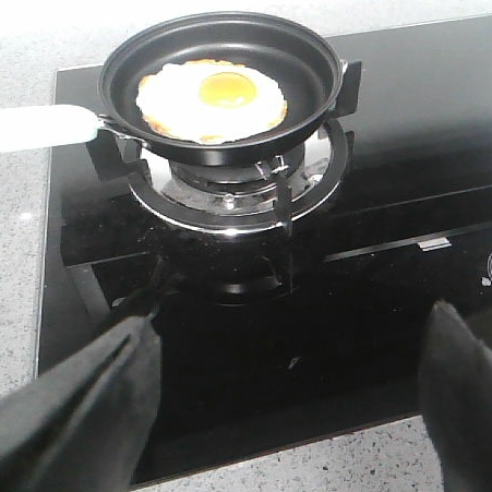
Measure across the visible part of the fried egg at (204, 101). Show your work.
Real span ≈ 10.2 cm
Endpoints: (136, 101), (285, 101)
Span in the image = 285 - 136 = 149 px
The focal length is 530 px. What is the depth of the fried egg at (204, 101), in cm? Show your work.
Depth = focal length · real span / span in the image = 530 · 10.2 / 149 = 36.3 cm
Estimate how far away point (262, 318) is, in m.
0.337
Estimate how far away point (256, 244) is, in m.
0.377
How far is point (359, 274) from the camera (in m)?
0.360
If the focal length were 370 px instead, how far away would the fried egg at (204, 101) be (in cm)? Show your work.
Depth = focal length · real span / span in the image = 370 · 10.2 / 149 = 25.3 cm
